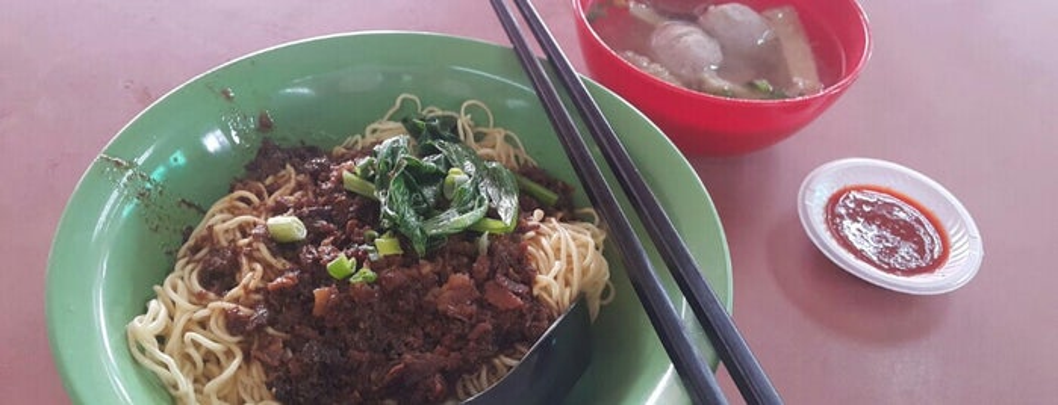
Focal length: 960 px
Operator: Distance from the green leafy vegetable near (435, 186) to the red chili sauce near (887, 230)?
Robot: roughly 16.0 cm
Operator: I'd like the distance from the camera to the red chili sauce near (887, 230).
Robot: I'd say 34.0 cm.
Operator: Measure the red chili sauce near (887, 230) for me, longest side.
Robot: I make the red chili sauce near (887, 230) about 4.7 cm.
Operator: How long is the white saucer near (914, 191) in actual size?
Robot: Maybe 7.0 cm.
